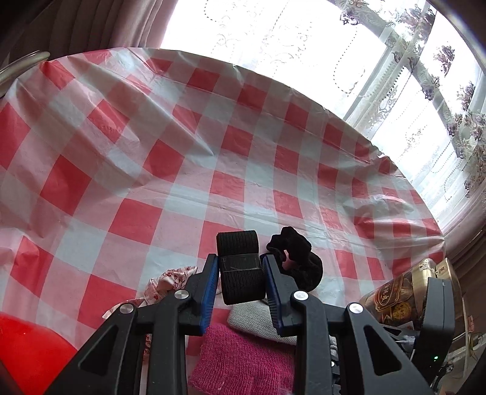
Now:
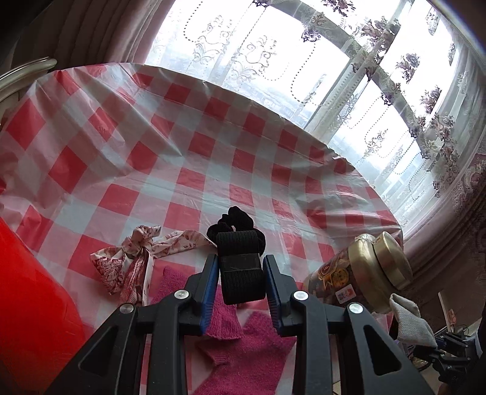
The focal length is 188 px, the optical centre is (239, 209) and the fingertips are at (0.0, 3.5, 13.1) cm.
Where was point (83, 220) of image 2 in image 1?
[90, 253]
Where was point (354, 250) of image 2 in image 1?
[417, 279]
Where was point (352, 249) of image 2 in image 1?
[416, 277]
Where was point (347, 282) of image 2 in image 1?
[408, 318]
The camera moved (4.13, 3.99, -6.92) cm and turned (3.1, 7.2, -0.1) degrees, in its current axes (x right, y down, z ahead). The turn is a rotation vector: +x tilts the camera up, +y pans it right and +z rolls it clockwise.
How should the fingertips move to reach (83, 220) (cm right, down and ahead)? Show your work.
In image 1: (90, 253)
Lens distortion: too large to triangulate
Depth: about 19.7 cm
Right of the camera: about -22.2 cm
Down from the camera: about 1.6 cm
From the fingertips = (right, down, depth) - fingertips = (-22.2, 1.6, 19.7) - (0.0, 3.5, 13.1) = (-22.2, -1.9, 6.6) cm
Is that point where the fingertips would close? no
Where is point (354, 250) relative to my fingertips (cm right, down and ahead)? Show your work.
In image 1: (417, 279)
Lens distortion: too large to triangulate
Depth: about 22.7 cm
Right of the camera: about 16.3 cm
Down from the camera: about 5.9 cm
From the fingertips = (right, down, depth) - fingertips = (16.3, 5.9, 22.7) - (0.0, 3.5, 13.1) = (16.3, 2.4, 9.6) cm
Is that point where the fingertips would close? no
